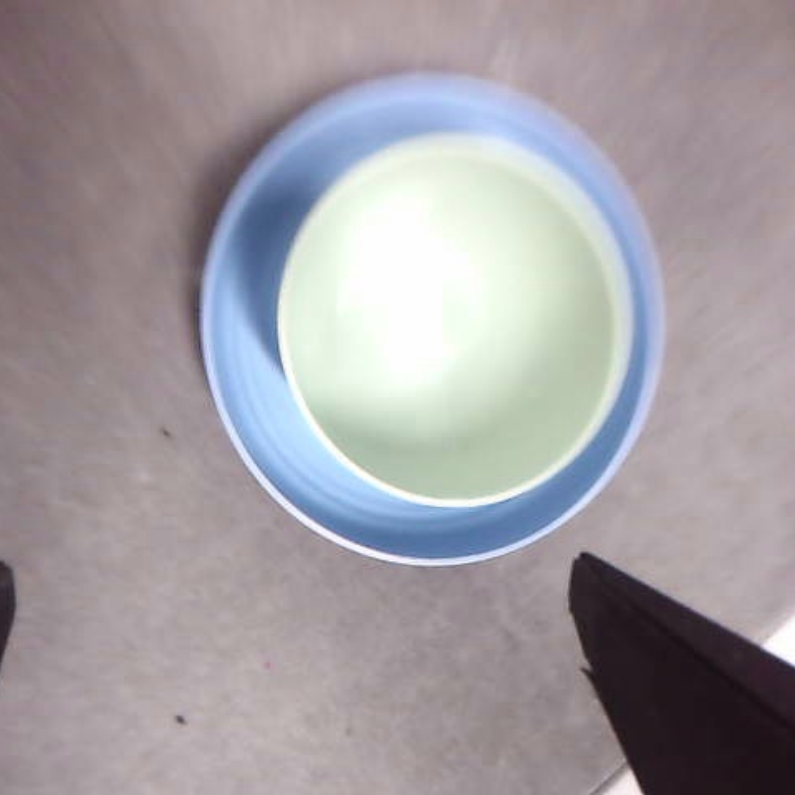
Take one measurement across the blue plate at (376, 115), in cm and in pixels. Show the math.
Actual size ≈ 20.6 cm
Opposite edges: (201, 319), (661, 319)
Size in the image = 661 − 201 = 460 px
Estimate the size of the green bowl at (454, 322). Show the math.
Actual size ≈ 14.3 cm
Opposite edges: (455, 134), (455, 505)
Size in the image = 505 − 134 = 371 px
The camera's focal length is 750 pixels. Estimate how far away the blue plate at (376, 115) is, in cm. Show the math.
Distance from the camera = focal length × actual size / size in the image = 750 × 20.6 / 460 = 33.6 cm
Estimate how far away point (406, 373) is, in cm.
34.1
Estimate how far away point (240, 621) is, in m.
0.335
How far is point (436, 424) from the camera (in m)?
0.336
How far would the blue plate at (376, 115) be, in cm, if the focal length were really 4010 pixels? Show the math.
Distance from the camera = focal length × actual size / size in the image = 4010 × 20.6 / 460 = 179.6 cm
